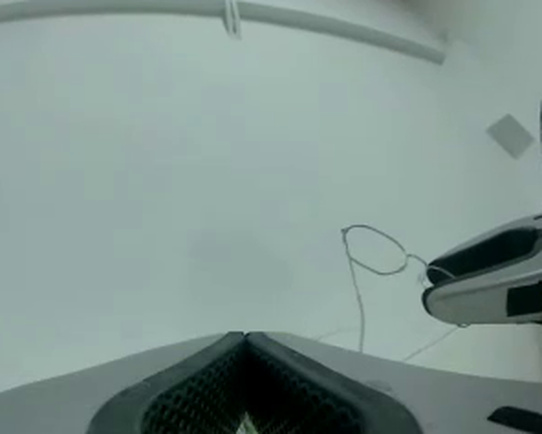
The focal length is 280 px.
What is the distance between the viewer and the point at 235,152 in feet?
2.044

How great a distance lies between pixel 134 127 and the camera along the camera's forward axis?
559 mm

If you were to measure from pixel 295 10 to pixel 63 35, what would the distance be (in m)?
0.821

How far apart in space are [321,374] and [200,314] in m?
0.434

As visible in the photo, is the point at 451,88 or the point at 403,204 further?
the point at 451,88

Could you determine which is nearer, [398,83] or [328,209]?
[328,209]

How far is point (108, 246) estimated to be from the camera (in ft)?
1.487

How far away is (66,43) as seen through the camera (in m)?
0.582

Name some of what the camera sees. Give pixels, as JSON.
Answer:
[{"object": "glasses", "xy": [350, 237]}]

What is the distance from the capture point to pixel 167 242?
495mm

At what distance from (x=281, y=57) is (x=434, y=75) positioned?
86.6cm

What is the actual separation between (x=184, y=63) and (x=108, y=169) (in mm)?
394

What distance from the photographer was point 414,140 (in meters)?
0.886

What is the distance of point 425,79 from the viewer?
1.120 m

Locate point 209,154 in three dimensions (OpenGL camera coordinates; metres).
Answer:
(-0.136, 0.140, -0.598)

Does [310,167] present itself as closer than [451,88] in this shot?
Yes

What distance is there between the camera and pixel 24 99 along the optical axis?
1.589 feet

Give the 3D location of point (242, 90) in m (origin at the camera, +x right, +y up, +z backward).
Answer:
(-0.073, 0.347, -0.710)
